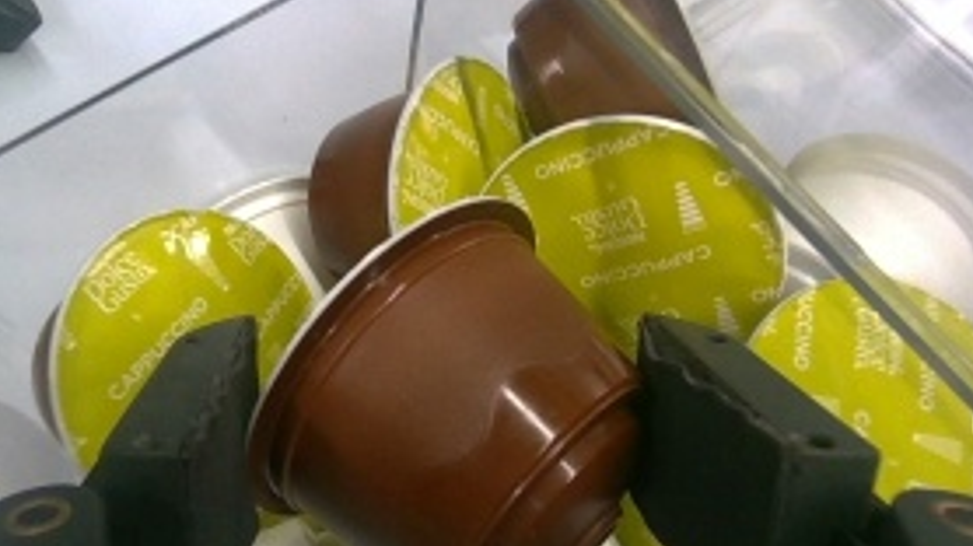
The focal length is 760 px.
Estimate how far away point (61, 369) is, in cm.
10.8
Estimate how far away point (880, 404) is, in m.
0.12
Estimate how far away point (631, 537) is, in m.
0.14
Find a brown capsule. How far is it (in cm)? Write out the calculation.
Location: (446, 418)
Opposite edges: (318, 312), (624, 489)
Apparent size = √((624 − 318)² + (489 − 312)²) = 354 px
True size ≈ 4.1 cm
Depth = focal length × true size / apparent size = 760 × 4.1 / 354 = 8.8 cm
